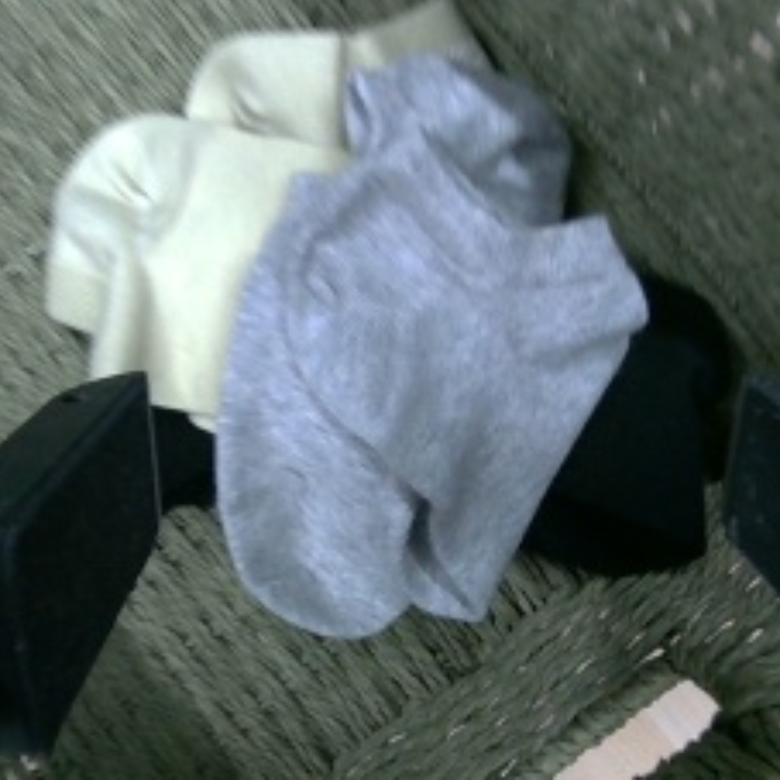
If I stand where the camera is, which way do I move my hand to go from the grey sock at (441, 317) to the cream sock at (173, 190), right or left? Answer: left
If the grey sock at (441, 317) were pushed straight away from the cream sock at (173, 190), which way would it move from the camera's view, left or right? Answer: right
